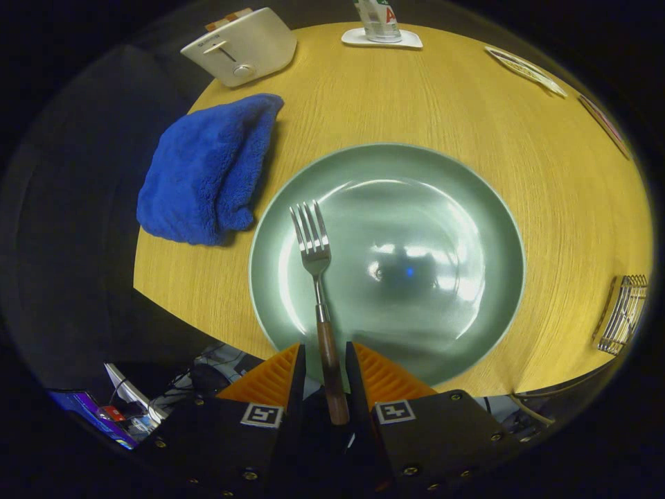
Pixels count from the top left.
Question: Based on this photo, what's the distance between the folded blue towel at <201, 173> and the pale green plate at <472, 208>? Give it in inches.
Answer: around 8.5 inches

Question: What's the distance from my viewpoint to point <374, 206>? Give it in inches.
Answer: around 6.7 inches

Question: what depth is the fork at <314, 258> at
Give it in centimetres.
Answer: around 17.2 centimetres

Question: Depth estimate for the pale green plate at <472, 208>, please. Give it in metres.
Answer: around 0.144 metres

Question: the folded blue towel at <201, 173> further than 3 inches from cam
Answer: yep

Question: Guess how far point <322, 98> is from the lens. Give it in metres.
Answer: around 0.214 metres

